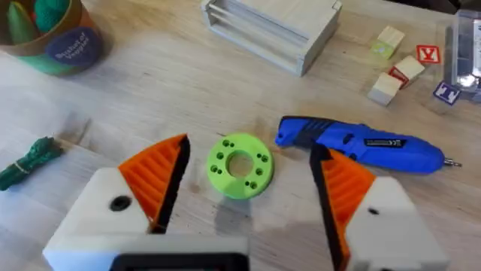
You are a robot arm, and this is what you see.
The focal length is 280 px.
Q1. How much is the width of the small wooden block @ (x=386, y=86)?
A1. About 2.9 centimeters, judging by the image.

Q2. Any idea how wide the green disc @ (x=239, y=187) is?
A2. Roughly 9.0 centimeters.

